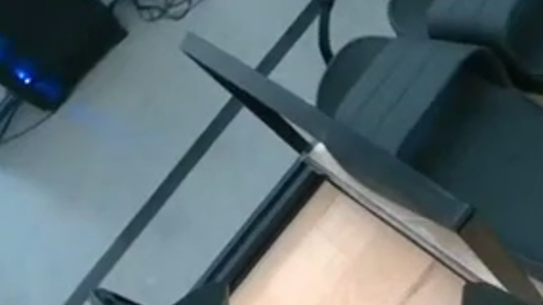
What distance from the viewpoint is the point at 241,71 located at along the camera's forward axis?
0.968ft

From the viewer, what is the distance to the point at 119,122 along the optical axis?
7.507ft

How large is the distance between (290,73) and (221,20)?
0.464 m

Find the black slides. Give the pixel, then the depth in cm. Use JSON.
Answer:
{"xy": [538, 145], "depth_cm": 32.0}

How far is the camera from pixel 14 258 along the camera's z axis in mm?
2244

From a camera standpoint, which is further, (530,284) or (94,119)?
(94,119)

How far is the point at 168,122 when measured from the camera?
83.58 inches

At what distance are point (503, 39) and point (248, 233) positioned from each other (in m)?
0.235

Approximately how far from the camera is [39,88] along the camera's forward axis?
248.8 centimetres

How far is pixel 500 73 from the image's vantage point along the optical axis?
13.50 inches

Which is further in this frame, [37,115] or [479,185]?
[37,115]

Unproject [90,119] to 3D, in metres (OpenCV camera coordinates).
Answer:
(-0.690, -0.123, 2.406)

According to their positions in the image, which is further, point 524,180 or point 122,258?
point 122,258

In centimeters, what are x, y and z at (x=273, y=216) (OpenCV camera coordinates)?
(0.2, 4.9, 47.0)

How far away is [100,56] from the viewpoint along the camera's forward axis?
8.432 ft

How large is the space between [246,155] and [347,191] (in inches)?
56.03

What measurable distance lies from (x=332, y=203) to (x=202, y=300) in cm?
37.4

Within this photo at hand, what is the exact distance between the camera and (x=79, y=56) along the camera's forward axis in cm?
252.3
